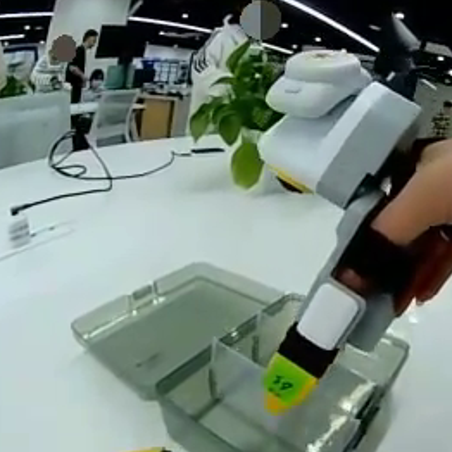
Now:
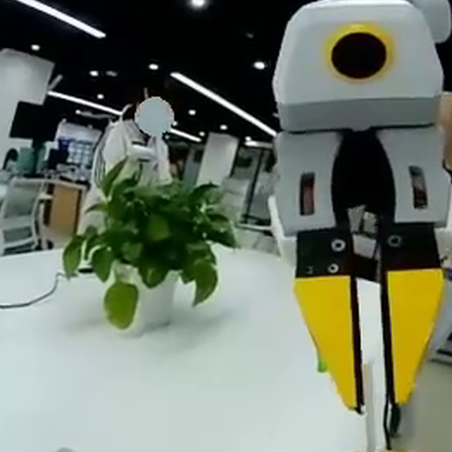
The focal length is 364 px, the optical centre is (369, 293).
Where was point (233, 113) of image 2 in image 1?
[328, 25]
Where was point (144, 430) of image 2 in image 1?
[275, 260]
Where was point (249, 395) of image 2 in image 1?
hidden
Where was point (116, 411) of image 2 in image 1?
[247, 245]
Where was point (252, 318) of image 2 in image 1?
hidden
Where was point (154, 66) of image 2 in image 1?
out of view
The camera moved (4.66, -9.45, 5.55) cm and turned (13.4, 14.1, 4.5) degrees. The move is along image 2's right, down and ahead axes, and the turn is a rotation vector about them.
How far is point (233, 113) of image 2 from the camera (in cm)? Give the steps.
Match in image 1: (328, 25)
Lens distortion: too large to triangulate
Estimated depth ≈ 487.0 cm
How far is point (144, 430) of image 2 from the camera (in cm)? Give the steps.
Match in image 1: (275, 260)
Lens distortion: too large to triangulate
Estimated depth ≈ 36.6 cm
